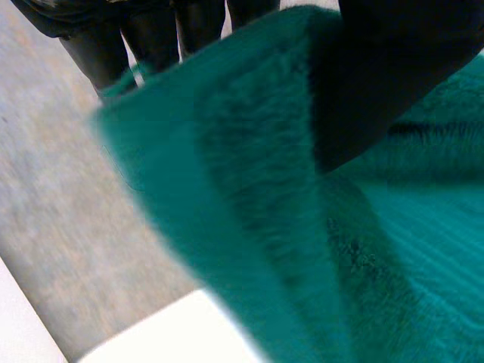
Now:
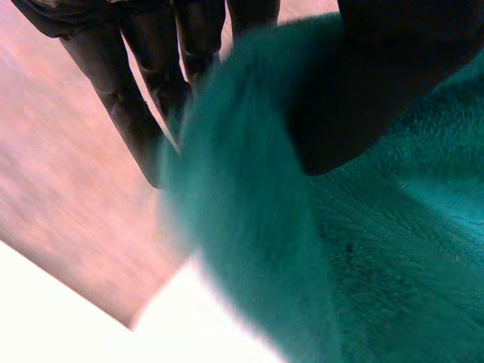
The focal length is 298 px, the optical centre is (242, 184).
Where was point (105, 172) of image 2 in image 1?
[106, 205]
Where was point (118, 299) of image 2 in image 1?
[72, 329]
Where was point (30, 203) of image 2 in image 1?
[29, 212]
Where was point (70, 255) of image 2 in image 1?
[45, 271]
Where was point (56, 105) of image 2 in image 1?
[86, 135]
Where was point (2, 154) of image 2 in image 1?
[24, 163]
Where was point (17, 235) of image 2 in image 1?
[5, 238]
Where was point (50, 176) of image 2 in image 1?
[56, 194]
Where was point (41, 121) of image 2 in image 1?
[68, 144]
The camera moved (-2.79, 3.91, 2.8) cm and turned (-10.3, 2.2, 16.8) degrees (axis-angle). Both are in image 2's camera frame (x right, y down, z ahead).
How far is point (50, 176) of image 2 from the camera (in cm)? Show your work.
Same point in image 1: (56, 194)
Lens distortion: small
Corrected for the turn = (56, 194) rotated by (10.3, -2.2, -16.8) degrees = (44, 197)
Shift in y = 197 − 176 = 21 px
Pixels from centre = 197 − 184 = 13 px
Depth = (focal length × move down − pixels from centre × move ahead) / shift = (298 × 3.91 − 13 × 2.8) / 21 = (1165.18 − 36.4) / 21 = 1128.78 / 21 = 53.8 cm
